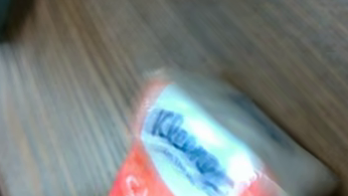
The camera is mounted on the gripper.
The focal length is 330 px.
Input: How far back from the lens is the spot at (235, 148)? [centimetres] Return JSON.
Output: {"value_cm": 8.2}
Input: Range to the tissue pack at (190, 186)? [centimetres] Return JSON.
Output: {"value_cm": 8.8}
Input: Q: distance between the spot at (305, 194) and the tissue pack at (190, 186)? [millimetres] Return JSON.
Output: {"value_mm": 29}
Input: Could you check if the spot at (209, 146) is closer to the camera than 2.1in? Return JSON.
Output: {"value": false}
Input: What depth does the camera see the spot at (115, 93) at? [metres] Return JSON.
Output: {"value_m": 0.155}
